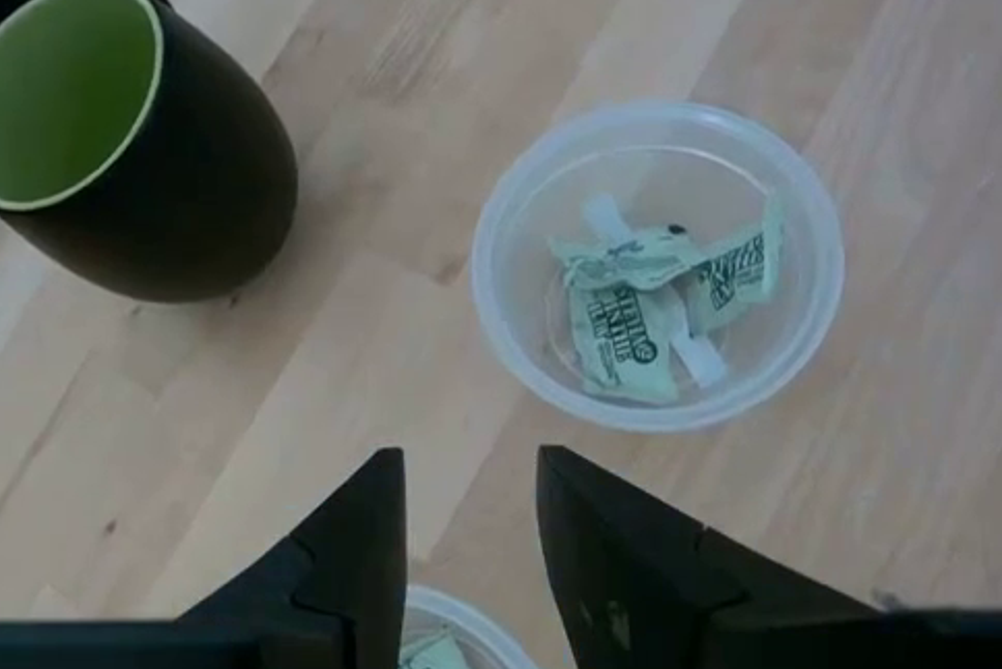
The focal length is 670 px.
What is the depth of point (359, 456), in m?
0.264
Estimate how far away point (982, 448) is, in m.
0.208
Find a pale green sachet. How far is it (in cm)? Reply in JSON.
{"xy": [731, 282], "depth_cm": 21.3}
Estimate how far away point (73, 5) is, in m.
0.228
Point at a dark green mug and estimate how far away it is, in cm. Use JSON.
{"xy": [123, 146], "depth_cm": 20.1}
